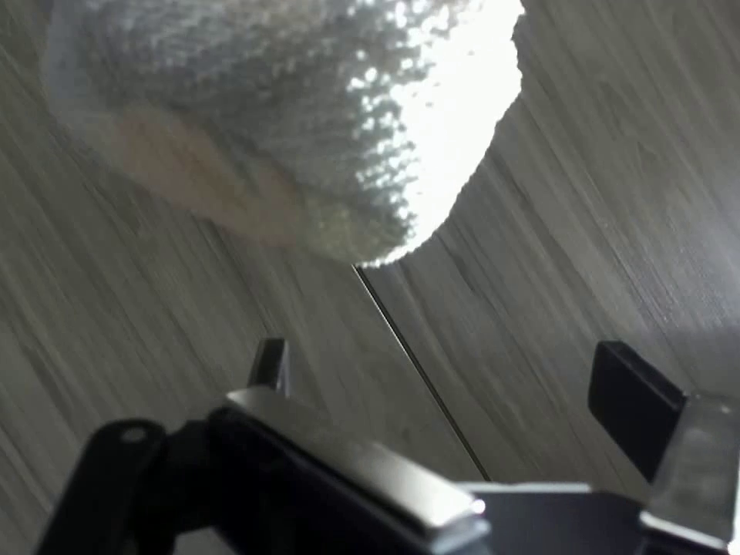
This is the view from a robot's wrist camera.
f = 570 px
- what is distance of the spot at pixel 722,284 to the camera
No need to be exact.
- Approximately 77 cm.
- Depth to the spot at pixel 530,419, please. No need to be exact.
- Approximately 73 cm.
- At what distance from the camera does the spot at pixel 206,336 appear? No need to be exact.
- Approximately 70 cm.
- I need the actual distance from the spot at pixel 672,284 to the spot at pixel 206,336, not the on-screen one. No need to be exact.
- Approximately 60 cm.
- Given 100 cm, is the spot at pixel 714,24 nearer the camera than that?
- Yes.
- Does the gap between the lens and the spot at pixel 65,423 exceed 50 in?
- No.
